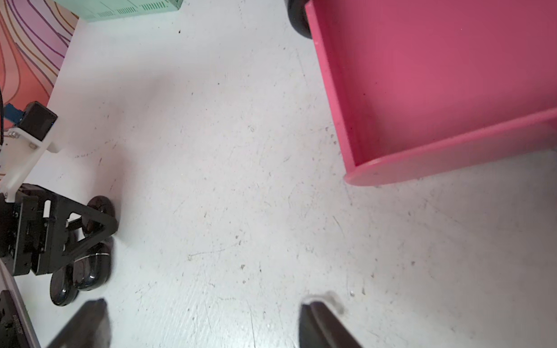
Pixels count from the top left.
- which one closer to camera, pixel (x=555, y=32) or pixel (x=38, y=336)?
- Pixel (x=555, y=32)
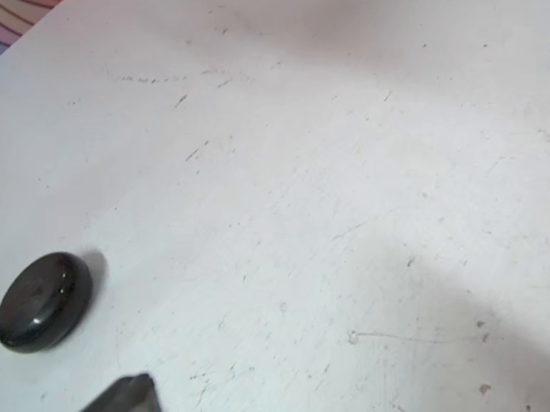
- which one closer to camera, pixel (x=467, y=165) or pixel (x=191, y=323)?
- Pixel (x=467, y=165)
